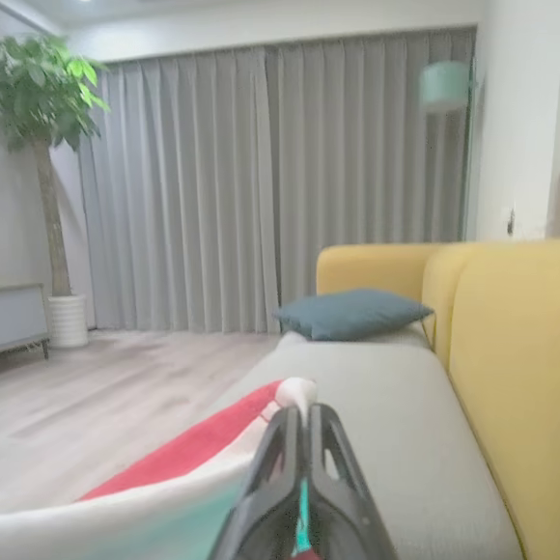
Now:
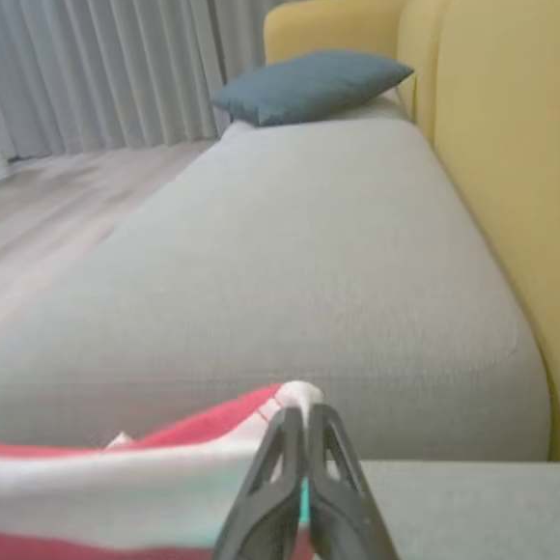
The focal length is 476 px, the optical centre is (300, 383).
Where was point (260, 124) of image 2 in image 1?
[312, 338]
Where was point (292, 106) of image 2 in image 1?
[338, 329]
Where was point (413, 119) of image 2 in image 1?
[433, 348]
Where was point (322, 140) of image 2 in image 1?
[361, 359]
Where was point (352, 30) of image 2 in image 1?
[387, 270]
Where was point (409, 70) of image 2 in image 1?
[431, 311]
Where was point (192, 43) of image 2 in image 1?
[257, 262]
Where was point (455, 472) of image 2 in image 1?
out of view
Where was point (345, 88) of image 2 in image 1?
[380, 319]
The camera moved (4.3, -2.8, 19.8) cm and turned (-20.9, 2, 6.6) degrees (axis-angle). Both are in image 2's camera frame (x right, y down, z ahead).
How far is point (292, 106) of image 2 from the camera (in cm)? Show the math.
Same point in image 1: (338, 329)
Lens distortion: small
Corrected for the turn = (338, 329) rotated by (20.9, -2, -6.6) degrees = (307, 134)
Parallax in y = 134 - 106 = 28 px
Pixels from centre = 134 - 383 = -249 px
Depth = (focal length · move down - pixels from centre · move ahead) / parallax = (476 · (-2.8) - (-249) · 19.8) / 28 = (-1332.8 - (-4930.2)) / 28 = 3597.4 / 28 = 128.5 cm
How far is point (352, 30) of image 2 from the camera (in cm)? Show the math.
Same point in image 1: (387, 270)
Lens distortion: too large to triangulate
Depth ≈ 213.1 cm
